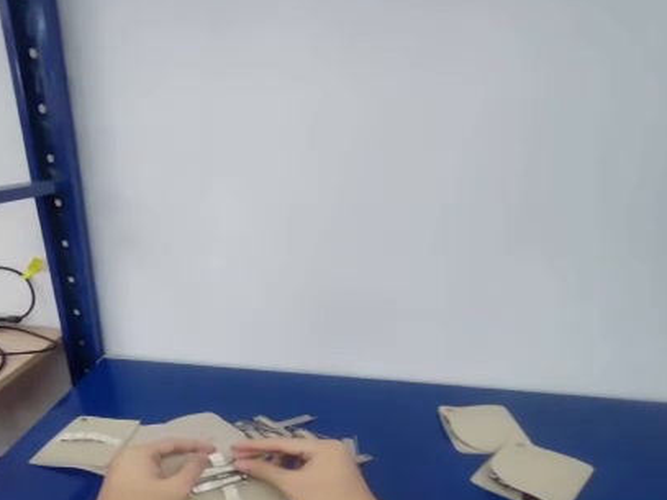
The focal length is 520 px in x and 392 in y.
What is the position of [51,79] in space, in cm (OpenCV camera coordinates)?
(-28.7, -22.5, 58.1)

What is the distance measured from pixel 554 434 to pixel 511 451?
136mm

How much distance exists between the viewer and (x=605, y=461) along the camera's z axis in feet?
2.01

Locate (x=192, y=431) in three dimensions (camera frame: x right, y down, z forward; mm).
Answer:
(-136, 235, 468)

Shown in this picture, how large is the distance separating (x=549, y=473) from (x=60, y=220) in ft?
2.07

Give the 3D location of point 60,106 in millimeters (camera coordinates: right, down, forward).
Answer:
(-285, -195, 586)

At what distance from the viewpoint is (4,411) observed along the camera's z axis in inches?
27.64

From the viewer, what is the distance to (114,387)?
0.69 m

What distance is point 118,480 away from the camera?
32.2 cm

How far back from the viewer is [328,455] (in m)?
0.39

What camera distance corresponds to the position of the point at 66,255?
627mm

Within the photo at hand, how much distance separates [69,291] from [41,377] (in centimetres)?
21.5

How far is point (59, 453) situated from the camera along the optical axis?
408mm

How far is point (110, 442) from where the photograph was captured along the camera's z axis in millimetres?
437

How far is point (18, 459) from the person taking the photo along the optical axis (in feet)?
1.33
